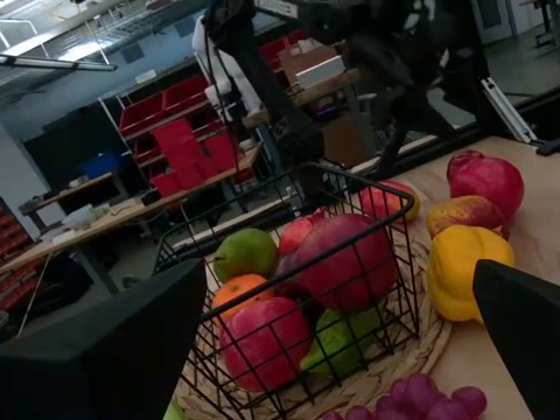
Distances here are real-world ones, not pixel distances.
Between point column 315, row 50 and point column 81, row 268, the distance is 302 centimetres.
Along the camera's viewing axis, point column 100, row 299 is 356 centimetres out.
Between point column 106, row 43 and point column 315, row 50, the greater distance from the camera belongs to point column 106, row 43.
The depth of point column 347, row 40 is 53 centimetres.
